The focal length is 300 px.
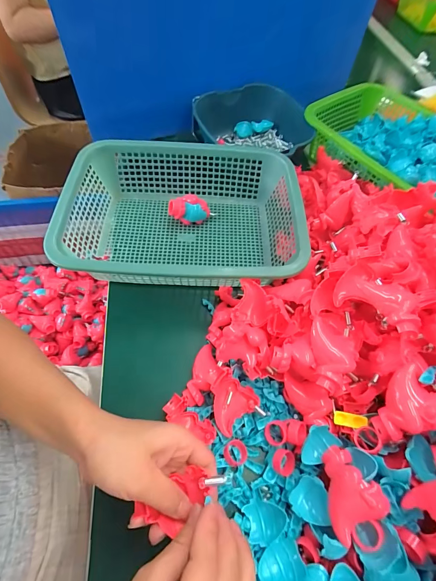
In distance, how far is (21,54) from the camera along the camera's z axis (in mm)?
970

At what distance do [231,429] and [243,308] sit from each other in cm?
14.6

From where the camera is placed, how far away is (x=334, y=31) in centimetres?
66.7

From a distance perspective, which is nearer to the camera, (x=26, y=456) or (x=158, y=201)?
(x=26, y=456)

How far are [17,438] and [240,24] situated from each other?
71.5 centimetres

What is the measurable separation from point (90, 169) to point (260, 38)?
1.401 ft

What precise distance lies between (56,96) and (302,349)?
124.6 cm

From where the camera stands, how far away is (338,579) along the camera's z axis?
0.28 metres

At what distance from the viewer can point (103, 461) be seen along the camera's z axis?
0.24 m

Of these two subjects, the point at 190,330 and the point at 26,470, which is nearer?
the point at 26,470

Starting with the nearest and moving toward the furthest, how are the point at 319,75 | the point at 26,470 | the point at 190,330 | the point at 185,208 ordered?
the point at 26,470 < the point at 190,330 < the point at 185,208 < the point at 319,75

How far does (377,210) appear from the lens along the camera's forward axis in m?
0.44

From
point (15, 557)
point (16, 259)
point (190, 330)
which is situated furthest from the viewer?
point (16, 259)

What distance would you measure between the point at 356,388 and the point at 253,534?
0.621 ft

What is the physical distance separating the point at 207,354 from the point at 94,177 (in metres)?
0.34

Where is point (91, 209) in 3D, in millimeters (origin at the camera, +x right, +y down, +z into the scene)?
(-204, -130, 491)

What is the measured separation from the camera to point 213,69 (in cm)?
70.5

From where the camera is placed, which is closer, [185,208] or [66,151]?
[185,208]

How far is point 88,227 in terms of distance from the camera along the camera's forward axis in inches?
19.08

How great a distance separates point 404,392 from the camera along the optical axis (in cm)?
30.9

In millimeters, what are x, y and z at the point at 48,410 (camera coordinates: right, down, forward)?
(-146, 103, 263)

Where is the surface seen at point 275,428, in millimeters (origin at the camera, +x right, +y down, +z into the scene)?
(69, 165, 366)

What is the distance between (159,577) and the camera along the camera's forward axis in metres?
0.21
